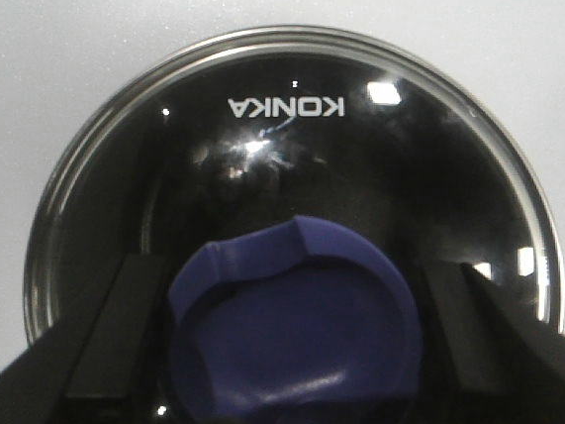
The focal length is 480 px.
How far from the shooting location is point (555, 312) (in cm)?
15.3

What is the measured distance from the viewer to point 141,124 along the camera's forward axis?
0.154 m

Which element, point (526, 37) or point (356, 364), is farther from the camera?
point (526, 37)

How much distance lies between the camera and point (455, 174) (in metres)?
0.149

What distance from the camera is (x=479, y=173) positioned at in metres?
0.149

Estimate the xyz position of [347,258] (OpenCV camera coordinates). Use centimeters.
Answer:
(1.3, 0.9, 9.6)

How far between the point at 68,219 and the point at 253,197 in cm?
6.2

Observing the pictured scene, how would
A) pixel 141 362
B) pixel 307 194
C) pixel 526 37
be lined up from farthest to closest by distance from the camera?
1. pixel 526 37
2. pixel 307 194
3. pixel 141 362

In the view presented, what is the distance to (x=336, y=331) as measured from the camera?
98mm

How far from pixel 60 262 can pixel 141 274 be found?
0.254 feet

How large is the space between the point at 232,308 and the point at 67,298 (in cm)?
8.8

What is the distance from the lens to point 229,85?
0.487 ft

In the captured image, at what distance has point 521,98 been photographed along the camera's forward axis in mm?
239

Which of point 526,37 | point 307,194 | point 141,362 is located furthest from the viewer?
point 526,37

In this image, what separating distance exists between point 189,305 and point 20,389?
0.034m

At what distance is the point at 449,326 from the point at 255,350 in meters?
0.037

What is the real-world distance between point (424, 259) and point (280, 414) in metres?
0.071

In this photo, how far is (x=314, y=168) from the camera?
14.7 centimetres

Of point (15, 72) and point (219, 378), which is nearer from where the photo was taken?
point (219, 378)

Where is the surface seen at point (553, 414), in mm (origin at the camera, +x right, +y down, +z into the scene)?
(39, 29, 71)

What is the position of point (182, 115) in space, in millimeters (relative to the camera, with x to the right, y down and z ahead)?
(-31, -30, 151)

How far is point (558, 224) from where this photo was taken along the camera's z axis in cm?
24.5

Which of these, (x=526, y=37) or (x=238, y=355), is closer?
(x=238, y=355)
